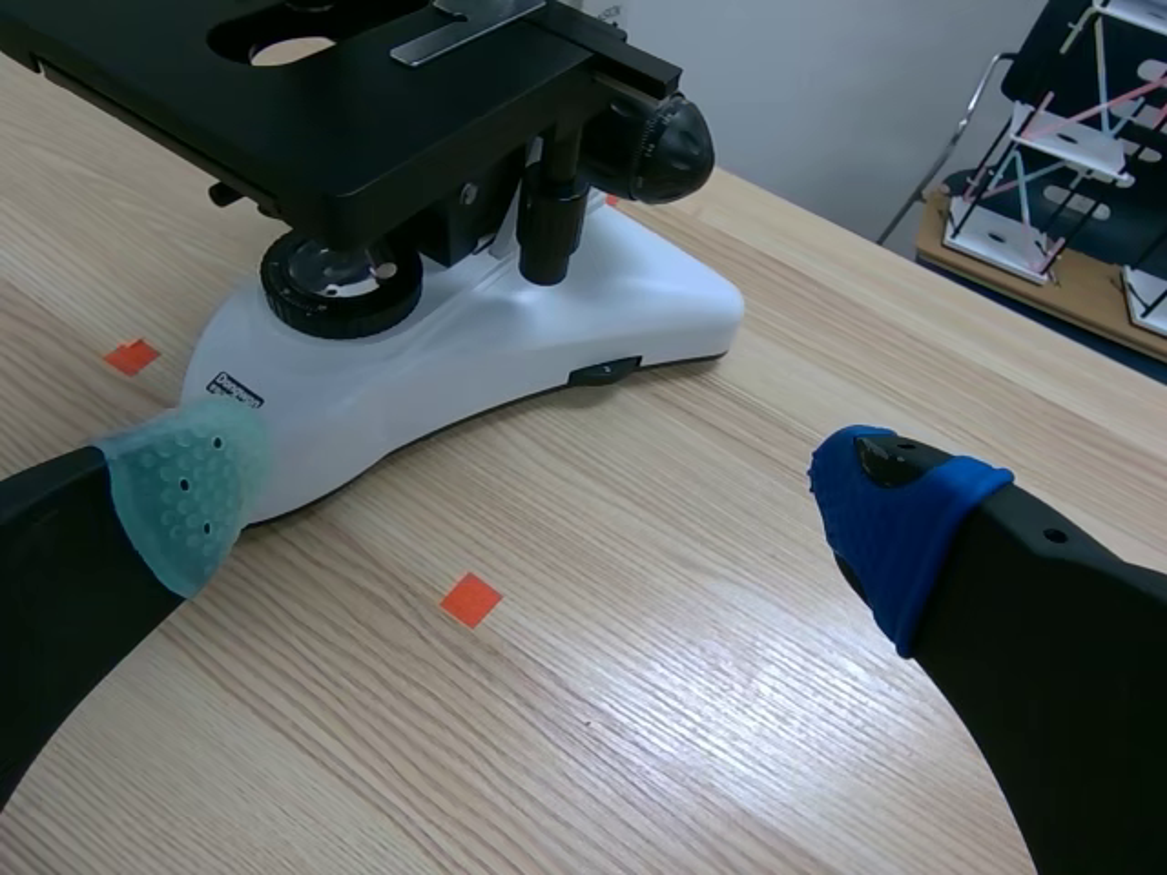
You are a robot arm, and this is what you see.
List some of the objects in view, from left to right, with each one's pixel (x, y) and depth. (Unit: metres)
- orange tape square: [132, 358]; 0.352 m
- orange tape square: [471, 600]; 0.307 m

